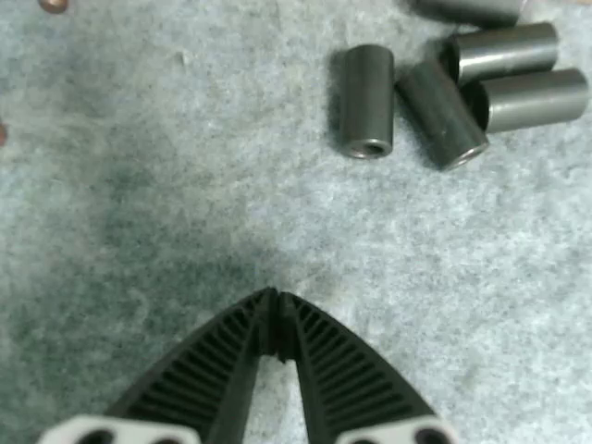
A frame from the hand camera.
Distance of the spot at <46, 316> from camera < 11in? yes
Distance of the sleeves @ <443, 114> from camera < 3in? no
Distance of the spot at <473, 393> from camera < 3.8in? no
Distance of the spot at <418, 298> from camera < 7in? yes
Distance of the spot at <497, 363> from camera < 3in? no
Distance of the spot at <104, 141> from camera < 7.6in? yes
